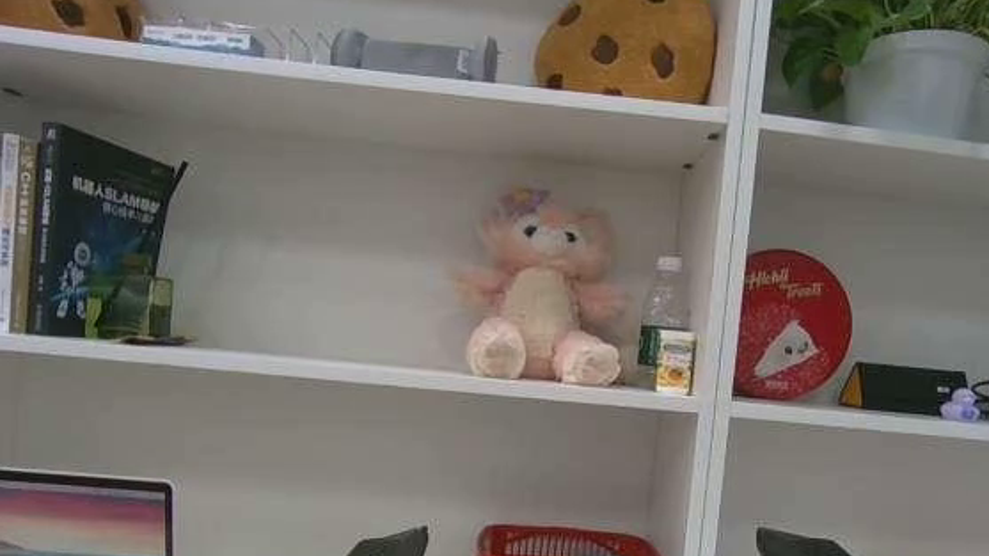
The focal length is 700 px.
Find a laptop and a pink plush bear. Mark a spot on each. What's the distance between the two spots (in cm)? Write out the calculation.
Laptop: pixel (84, 540), depth ≈ 71.6 cm
Pink plush bear: pixel (551, 251), depth ≈ 94.0 cm
Gap in the image plane ≈ 59.3 cm
Depth gap = 94.0 - 71.6 = 22.4 cm
Total distance = √(gap in the image plane² + depth gap²) = √(59.3² + 22.4²) = 63.4 cm
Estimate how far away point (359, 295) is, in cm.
103.8
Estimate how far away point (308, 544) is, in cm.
105.3
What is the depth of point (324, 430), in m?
1.045
